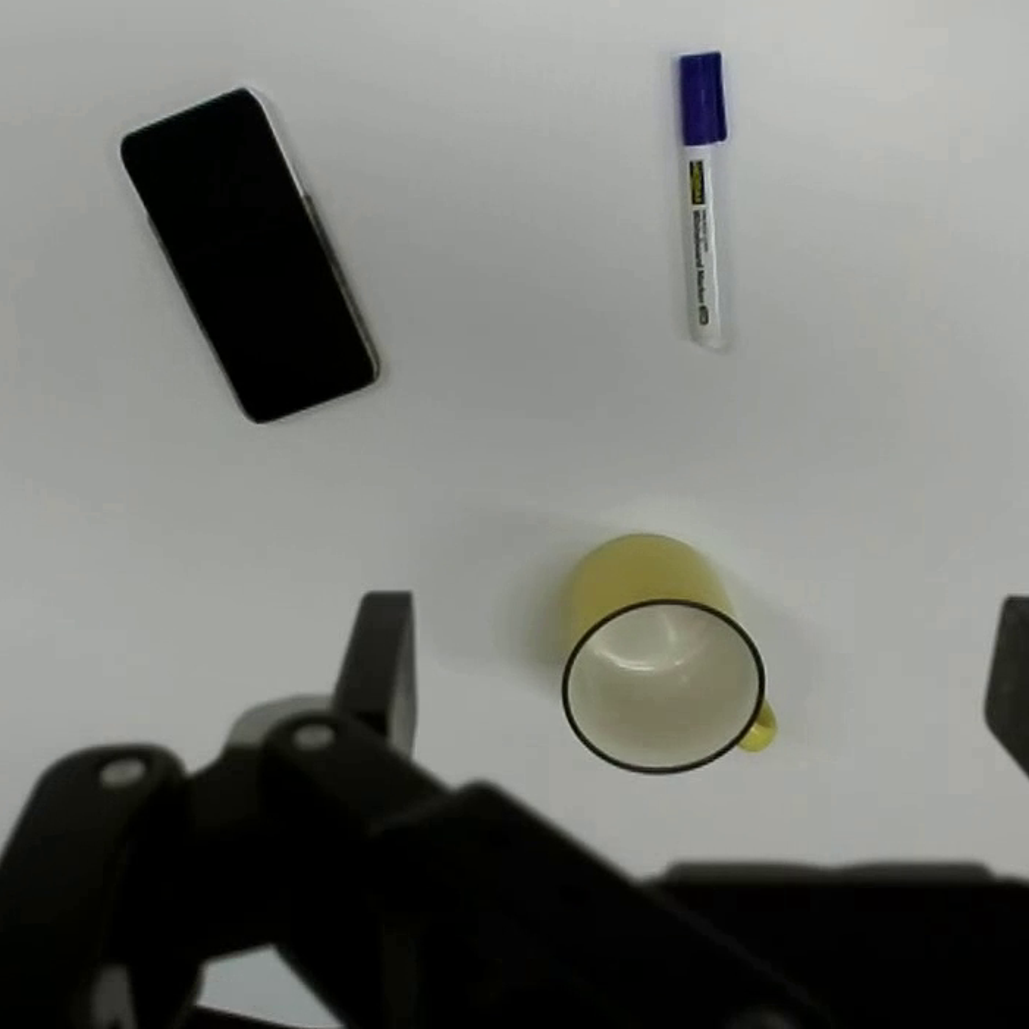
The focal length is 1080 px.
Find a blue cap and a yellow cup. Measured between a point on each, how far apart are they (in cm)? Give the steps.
Blue cap: pixel (700, 69), depth ~ 46.9 cm
Yellow cup: pixel (661, 678), depth ~ 57.6 cm
Gap in the image plane ~ 28.3 cm
Depth gap = 57.6 - 46.9 = 10.7 cm
Straight-line distance = sqrt(gap in the image plane**2 + depth gap**2) = sqrt(28.3**2 + 10.7**2) = 30.3 cm
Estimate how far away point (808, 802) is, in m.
0.644
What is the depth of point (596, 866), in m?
0.089
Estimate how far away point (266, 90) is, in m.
0.486
